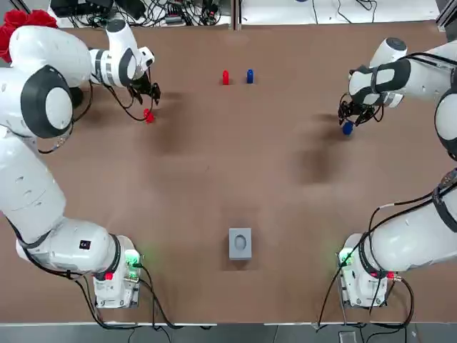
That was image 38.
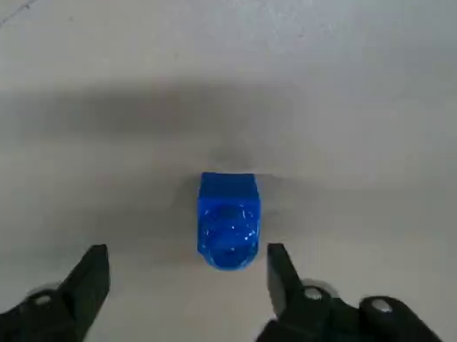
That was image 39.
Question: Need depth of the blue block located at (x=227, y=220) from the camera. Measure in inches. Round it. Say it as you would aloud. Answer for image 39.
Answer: six inches

